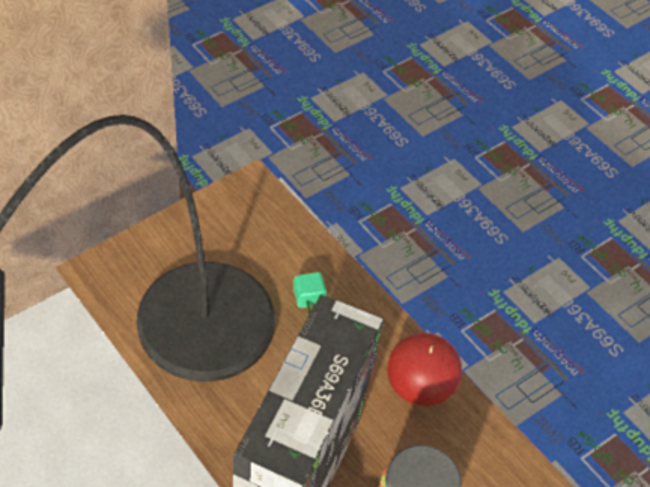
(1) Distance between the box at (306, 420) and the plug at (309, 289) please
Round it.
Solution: 29 centimeters
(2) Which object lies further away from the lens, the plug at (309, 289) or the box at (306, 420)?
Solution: The plug
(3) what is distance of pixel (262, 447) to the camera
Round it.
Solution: 75 centimeters
